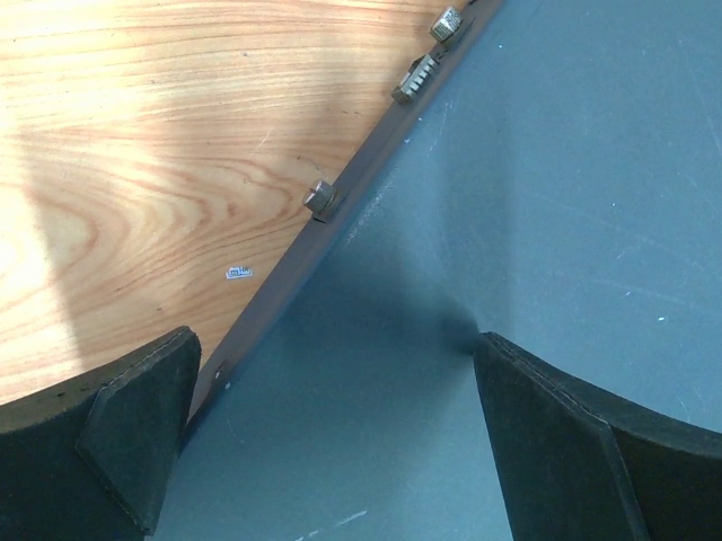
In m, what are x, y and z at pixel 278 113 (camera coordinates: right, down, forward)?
(-0.028, -0.052, 0.161)

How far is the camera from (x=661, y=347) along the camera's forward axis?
0.602 ft

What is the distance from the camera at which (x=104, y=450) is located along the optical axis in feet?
0.283

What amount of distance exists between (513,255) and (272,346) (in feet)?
0.255

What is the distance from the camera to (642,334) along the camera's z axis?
17.9cm

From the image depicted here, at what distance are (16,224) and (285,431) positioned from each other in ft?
0.334

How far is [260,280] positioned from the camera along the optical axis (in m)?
0.170

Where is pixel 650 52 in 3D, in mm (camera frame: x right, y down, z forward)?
(91, -69, 156)

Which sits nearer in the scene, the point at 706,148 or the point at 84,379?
the point at 84,379

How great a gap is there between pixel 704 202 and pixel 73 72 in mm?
212

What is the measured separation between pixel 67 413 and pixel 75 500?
0.015 meters

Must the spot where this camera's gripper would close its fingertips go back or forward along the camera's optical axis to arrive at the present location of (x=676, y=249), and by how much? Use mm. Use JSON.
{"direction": "forward", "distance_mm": 28}

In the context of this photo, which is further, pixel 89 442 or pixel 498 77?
pixel 498 77

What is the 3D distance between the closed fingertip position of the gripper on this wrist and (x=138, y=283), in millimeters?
68

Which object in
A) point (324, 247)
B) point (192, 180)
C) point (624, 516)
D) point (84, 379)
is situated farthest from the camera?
point (192, 180)

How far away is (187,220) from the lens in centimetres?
15.8

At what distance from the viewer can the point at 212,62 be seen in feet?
0.494

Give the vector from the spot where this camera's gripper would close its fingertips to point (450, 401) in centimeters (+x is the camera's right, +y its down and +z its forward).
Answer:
(3.5, 2.0, 0.2)

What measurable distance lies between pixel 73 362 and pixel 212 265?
5.5cm

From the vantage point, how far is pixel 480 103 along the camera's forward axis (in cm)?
13.7

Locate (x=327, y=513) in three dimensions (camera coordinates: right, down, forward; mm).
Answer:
(-10, 72, 142)

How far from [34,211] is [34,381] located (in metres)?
0.055

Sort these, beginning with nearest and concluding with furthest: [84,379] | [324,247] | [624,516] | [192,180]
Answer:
[624,516]
[84,379]
[324,247]
[192,180]

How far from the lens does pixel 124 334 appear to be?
0.158 metres

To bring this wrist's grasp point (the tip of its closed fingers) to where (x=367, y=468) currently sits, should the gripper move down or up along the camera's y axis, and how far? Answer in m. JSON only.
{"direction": "down", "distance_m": 0.039}

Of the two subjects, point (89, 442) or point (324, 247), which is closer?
point (89, 442)

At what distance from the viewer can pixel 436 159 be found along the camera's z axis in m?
0.135
